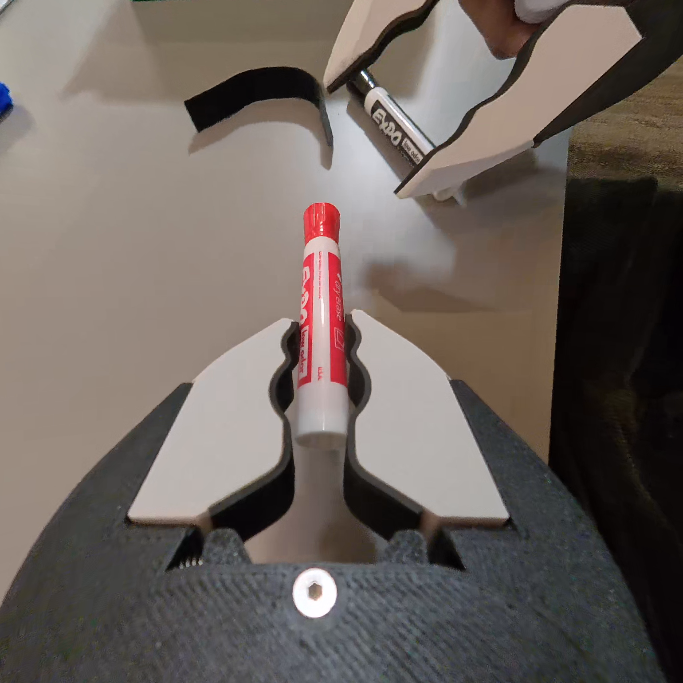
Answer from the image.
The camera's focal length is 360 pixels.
What's the distance from my viewpoint to the red marker at 322,329 in cm? Answer in a sentence.

In camera coordinates, the red marker at 322,329 has a depth of 13.1 cm.

What's the camera depth reading for the black strap at 259,92 in cm? Answer in a sentence.

The distance between the lens and the black strap at 259,92 is 26.7 cm.

Can you tell how far the grey tabletop at 79,292 is from the camera in cm? Answer in a sentence.

The scene depth at the grey tabletop at 79,292 is 21.5 cm.

Which sits in front relative to the camera, the black marker at 395,127 or pixel 116,457? Answer in a sentence.

Out of the black marker at 395,127 and pixel 116,457, closest to the camera is pixel 116,457.

